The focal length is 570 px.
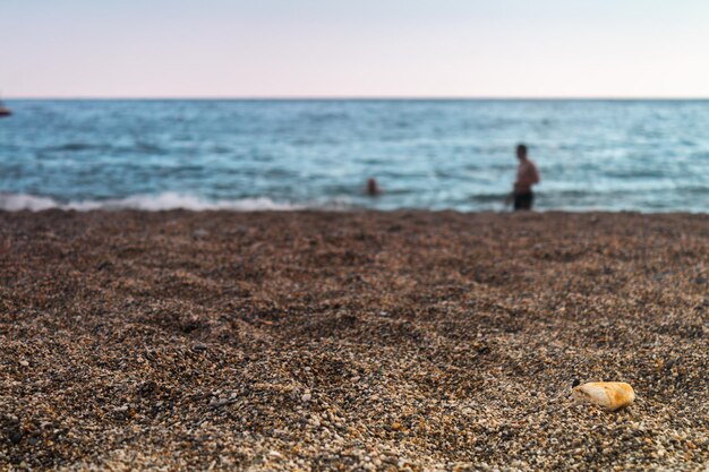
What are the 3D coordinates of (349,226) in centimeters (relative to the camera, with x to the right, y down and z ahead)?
(-8, -13, 840)

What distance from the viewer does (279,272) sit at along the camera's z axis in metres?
5.89

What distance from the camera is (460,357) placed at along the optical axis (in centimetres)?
403

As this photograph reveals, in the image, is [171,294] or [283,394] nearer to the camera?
[283,394]

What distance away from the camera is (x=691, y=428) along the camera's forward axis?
9.97 ft

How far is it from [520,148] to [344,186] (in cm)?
577

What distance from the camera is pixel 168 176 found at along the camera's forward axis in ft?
54.7

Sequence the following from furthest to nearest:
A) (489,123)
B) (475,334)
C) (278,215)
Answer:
(489,123), (278,215), (475,334)

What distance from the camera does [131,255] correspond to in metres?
6.26

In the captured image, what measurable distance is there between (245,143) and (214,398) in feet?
81.6

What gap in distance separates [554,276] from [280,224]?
4220 mm

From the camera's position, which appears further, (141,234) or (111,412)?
(141,234)

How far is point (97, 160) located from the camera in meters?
19.6

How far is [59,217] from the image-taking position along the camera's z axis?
851 centimetres

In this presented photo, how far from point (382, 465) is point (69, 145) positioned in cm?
2520

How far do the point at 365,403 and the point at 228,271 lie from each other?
2976 millimetres

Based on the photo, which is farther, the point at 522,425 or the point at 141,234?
the point at 141,234

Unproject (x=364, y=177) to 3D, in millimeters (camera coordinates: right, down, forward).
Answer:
(291, -1778, 17219)

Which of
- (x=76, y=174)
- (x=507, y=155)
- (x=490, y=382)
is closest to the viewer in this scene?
(x=490, y=382)

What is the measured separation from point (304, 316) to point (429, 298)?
3.86 ft

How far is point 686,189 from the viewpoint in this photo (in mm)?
14906

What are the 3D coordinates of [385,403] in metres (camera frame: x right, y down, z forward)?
(0.18, 0.98, 3.34)

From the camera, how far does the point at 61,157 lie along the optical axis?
20.1 m
